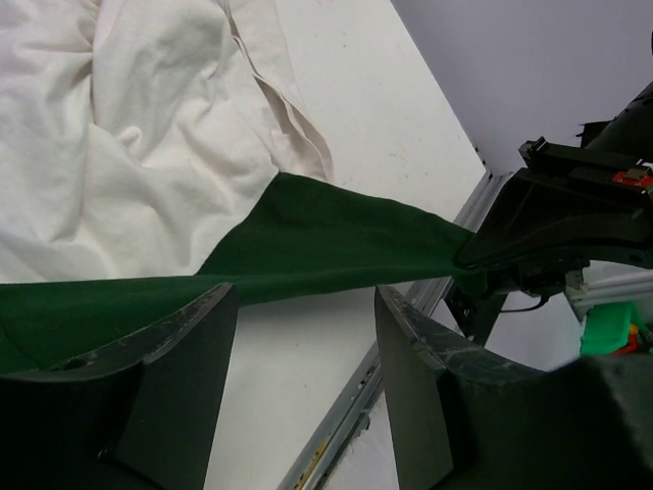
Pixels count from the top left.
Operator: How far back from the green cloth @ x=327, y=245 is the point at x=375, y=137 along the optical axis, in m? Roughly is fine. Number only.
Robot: 0.19
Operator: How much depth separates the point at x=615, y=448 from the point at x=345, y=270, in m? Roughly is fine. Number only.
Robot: 0.29
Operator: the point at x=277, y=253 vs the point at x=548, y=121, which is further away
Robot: point at x=548, y=121
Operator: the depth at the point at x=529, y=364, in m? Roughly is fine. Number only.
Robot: 0.66
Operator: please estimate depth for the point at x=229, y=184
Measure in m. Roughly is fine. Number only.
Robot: 0.37
